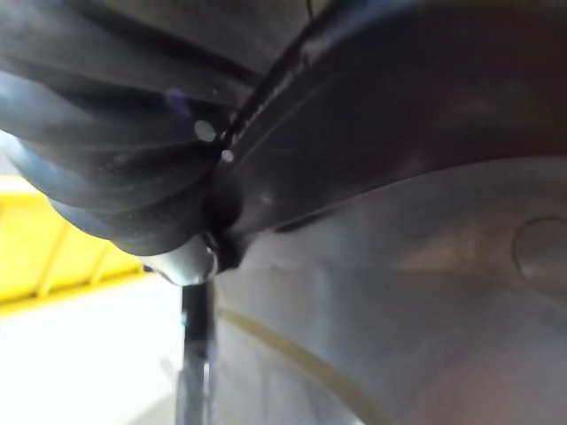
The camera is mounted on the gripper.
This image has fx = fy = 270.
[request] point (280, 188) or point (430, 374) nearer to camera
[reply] point (430, 374)
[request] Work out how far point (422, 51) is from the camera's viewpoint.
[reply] ~8 cm
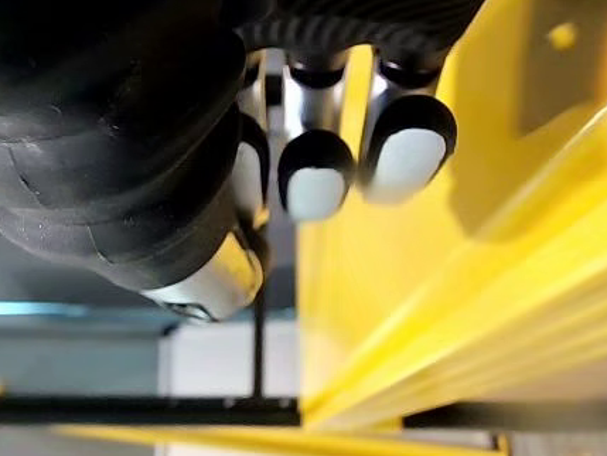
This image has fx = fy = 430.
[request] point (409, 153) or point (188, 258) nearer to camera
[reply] point (188, 258)
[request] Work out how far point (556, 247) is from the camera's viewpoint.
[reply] ~11 cm
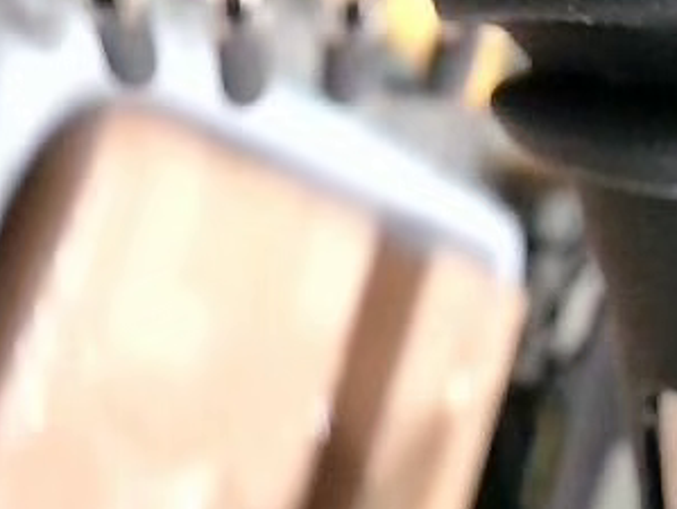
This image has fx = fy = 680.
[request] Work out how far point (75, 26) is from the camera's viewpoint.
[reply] ~13 cm
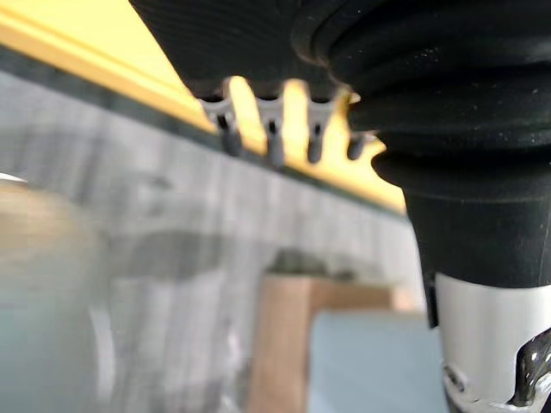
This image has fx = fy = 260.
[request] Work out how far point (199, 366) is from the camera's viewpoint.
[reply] ~51 cm
